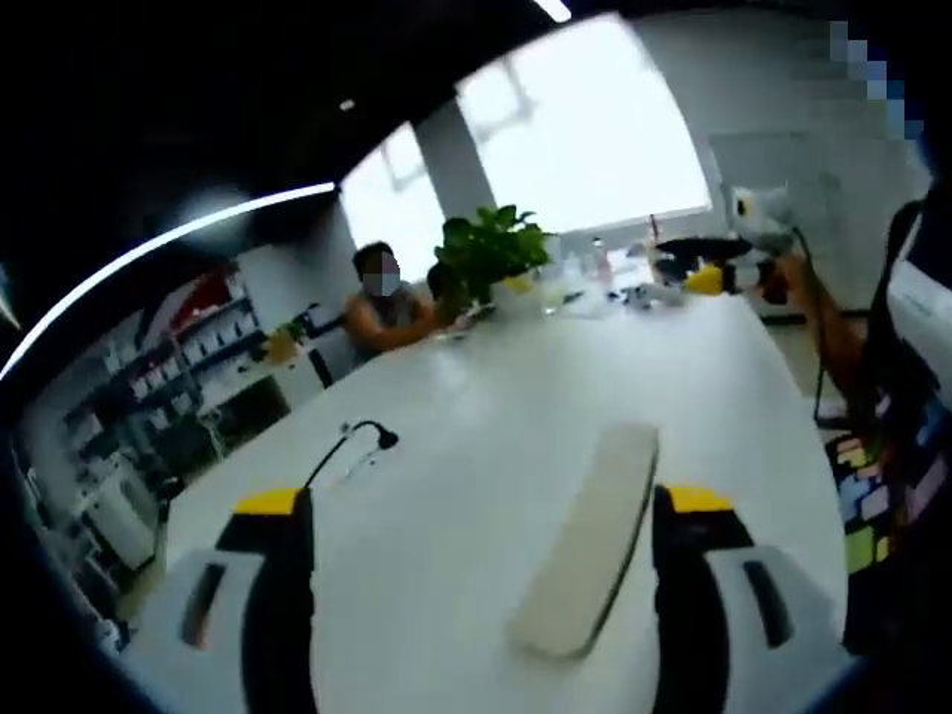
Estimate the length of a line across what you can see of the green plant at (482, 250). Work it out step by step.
Physical span ≈ 32.5 cm
Edges: (450, 272), (528, 220)
Span in the image = √((528 − 450)² + (272 − 220)²) = 94 px
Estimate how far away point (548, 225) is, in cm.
253.5
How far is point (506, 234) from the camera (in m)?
0.944
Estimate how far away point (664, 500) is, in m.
0.085
